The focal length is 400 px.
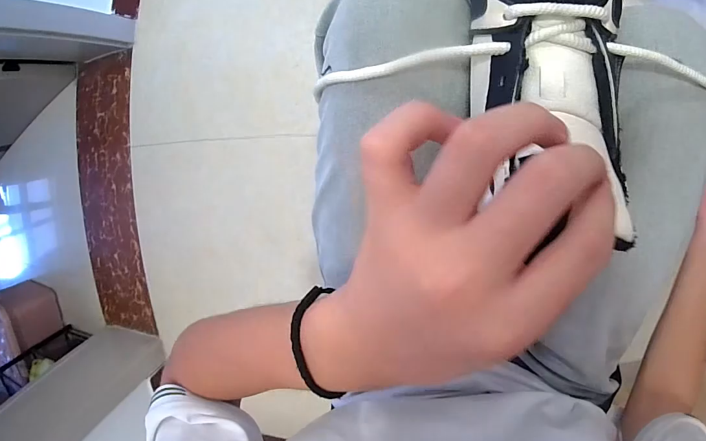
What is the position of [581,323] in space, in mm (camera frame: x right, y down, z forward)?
(178, 84, 272)

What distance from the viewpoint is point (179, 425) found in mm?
245

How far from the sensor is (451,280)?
11.8cm

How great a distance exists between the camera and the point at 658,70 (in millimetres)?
164

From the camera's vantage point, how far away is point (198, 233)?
2.991 ft

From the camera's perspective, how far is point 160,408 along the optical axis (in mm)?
256

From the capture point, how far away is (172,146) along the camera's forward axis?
871 mm

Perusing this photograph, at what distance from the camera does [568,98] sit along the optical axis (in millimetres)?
152

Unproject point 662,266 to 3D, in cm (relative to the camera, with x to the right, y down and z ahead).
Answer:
(22.4, 3.5, 22.7)

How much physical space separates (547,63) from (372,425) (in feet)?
0.95

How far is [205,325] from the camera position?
0.30m

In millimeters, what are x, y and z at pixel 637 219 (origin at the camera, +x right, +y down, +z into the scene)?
(177, -1, 205)

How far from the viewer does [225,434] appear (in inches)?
9.85
